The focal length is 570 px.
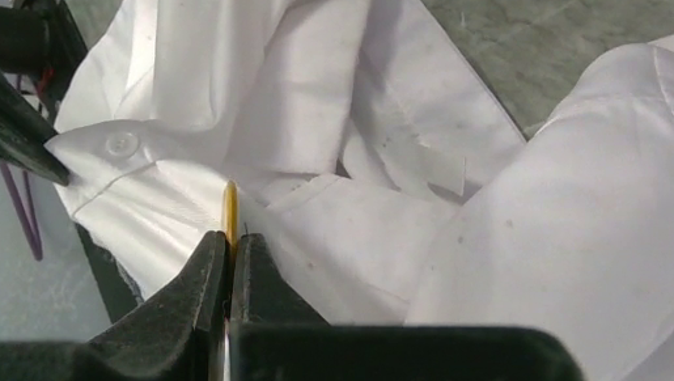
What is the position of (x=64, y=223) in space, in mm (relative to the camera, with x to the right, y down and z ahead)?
(-261, 32, 515)

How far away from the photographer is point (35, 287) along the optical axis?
1.871ft

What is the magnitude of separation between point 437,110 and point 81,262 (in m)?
0.378

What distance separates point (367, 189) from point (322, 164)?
0.027 meters

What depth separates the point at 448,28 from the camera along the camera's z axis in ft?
0.839

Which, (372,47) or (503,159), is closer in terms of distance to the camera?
(503,159)

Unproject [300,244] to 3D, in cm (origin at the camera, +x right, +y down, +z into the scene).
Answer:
(-1.4, 1.9, 20.8)

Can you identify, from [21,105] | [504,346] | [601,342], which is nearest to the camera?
[504,346]

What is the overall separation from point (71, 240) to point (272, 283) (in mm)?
466

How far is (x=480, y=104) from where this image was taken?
245 millimetres

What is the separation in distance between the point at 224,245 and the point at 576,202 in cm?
9.5

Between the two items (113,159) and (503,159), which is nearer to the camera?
(113,159)

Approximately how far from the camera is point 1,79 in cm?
18.4

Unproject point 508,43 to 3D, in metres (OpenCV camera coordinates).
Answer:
(0.068, -0.060, 0.239)

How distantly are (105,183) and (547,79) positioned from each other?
172 millimetres

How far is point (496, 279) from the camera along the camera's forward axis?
16.6cm

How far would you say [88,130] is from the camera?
203 millimetres

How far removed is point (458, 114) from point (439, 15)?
1.84 inches

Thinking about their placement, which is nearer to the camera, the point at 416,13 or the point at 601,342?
the point at 601,342

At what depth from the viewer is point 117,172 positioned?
192 millimetres

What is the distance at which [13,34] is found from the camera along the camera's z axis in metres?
0.476

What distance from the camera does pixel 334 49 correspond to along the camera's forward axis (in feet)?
0.835

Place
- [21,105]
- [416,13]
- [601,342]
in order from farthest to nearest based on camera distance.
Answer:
[416,13], [21,105], [601,342]
